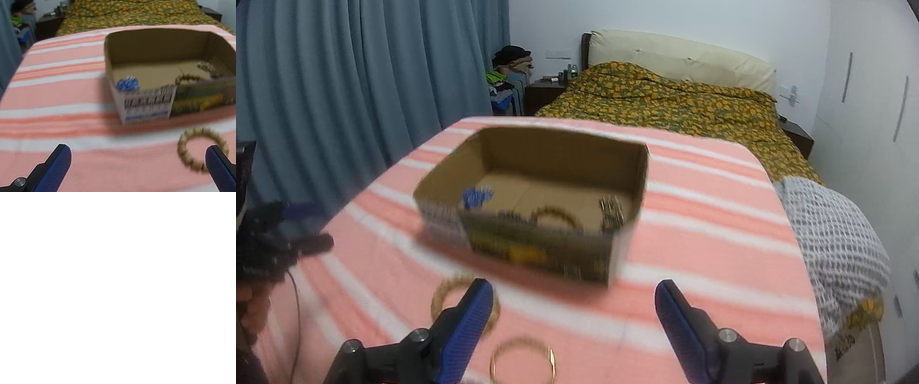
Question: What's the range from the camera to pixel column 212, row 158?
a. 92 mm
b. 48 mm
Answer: a

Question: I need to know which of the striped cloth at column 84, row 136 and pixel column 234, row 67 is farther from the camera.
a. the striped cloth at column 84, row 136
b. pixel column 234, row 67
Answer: b

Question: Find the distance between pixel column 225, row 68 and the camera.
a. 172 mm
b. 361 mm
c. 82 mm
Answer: b

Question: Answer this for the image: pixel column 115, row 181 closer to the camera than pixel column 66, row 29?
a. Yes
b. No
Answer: a

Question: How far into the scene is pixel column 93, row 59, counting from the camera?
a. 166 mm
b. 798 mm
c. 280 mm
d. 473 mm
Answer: d

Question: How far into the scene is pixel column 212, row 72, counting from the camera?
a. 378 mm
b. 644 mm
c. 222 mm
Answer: a

